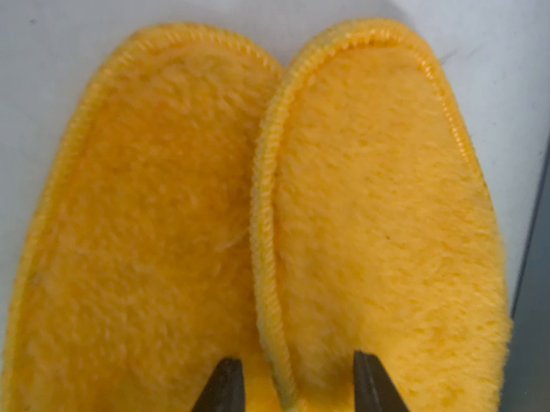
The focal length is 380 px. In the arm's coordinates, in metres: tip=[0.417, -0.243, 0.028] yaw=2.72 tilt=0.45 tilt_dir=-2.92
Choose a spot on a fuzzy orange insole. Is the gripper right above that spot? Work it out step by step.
Fuzzy orange insole: pixel (378, 252)
Spot straight below the gripper: (285, 370)
Error right in the picture: about 0.027 m
Error up in the picture: about 0.024 m
Picture right, in the arm's axes = (cos(yaw), sin(yaw)) = (cos(2.72), sin(2.72)) = (-0.912, 0.409)
Picture up, in the arm's axes = (-sin(yaw), cos(yaw)) = (-0.409, -0.912)
Move = error right * picture right + error up * picture up = 0.027 * (-0.912, 0.409) + 0.024 * (-0.409, -0.912) = (-0.034, -0.011) m
New position = tip + move = (0.417, -0.243) + (-0.034, -0.011) = (0.383, -0.254) m
Length of the move = sqrt((-0.034)^2 + (-0.011)^2) = 0.036 m
Lined up (within 0.02 m)? 0.036 >= 0.02, so no
